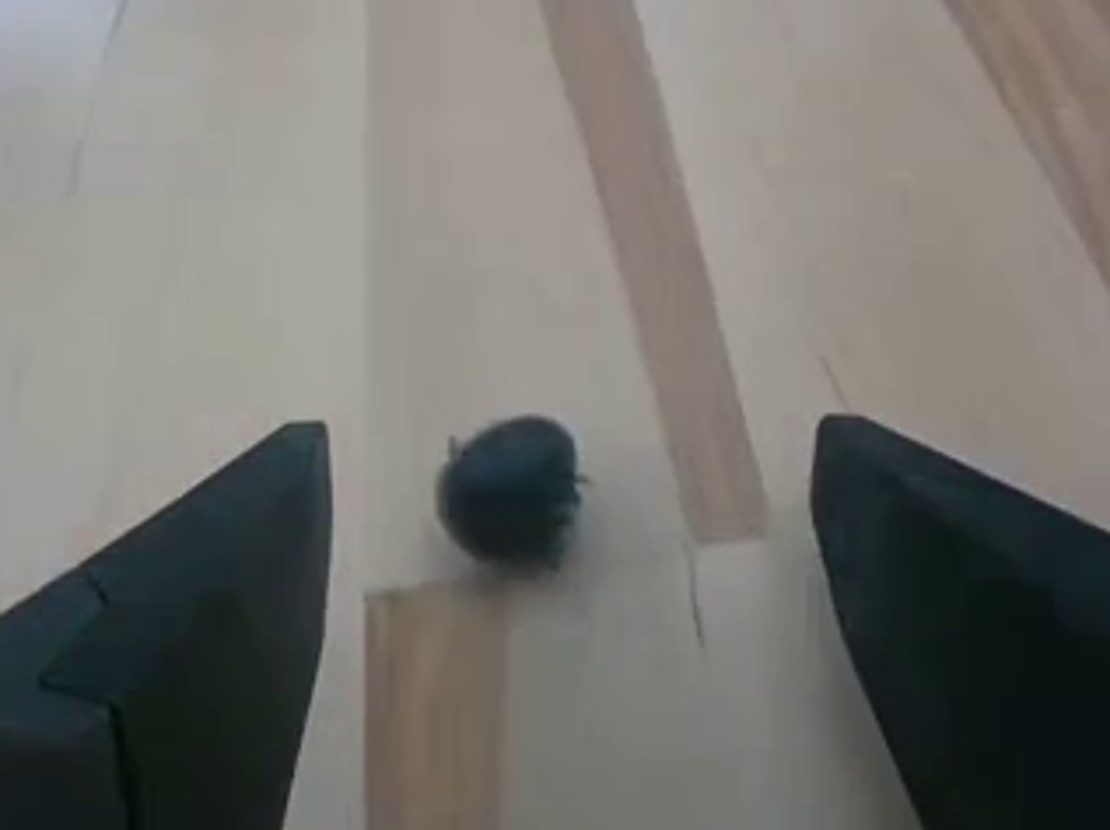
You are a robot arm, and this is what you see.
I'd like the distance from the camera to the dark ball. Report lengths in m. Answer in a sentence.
The camera sees the dark ball at a depth of 0.12 meters.
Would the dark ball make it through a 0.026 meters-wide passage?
yep
